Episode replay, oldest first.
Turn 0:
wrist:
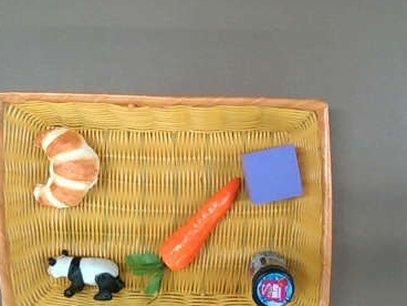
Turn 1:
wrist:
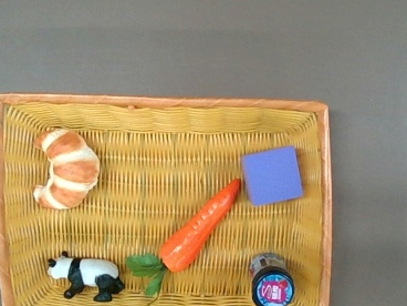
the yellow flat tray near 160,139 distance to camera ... 56 cm
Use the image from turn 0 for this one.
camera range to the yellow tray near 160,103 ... 51 cm
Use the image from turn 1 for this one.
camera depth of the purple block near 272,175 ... 50 cm
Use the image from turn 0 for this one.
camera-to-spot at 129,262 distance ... 56 cm
